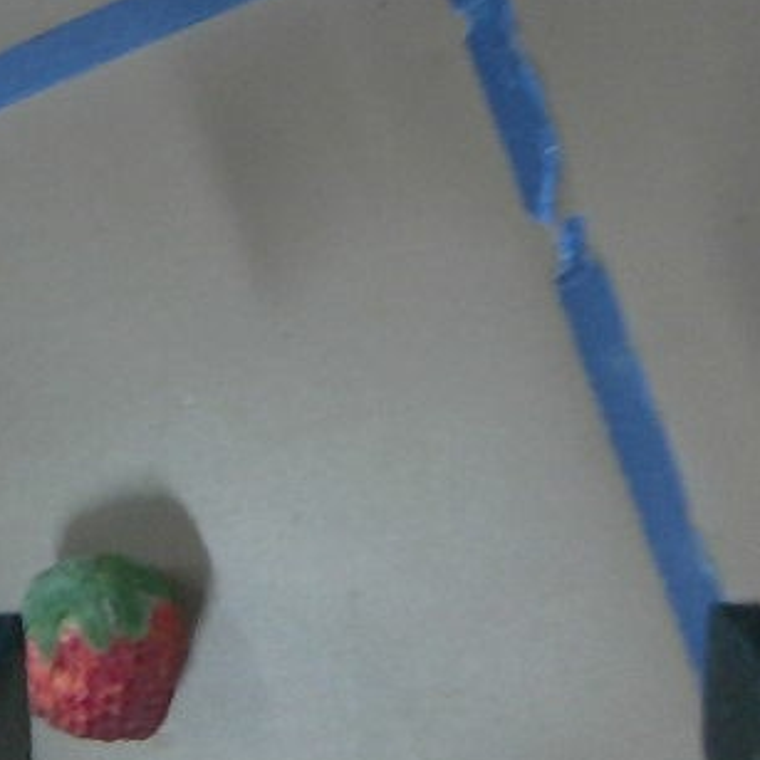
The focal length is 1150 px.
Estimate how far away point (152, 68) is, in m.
0.215
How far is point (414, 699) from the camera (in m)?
0.219
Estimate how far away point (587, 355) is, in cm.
20.7
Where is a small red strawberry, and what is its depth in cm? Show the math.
Location: (105, 620)
Opposite edges: (105, 555), (105, 738)
Apparent span = 738 - 555 = 183 px
Real span ≈ 3.3 cm
Depth = focal length × real span / apparent span = 1150 × 3.3 / 183 = 20.7 cm
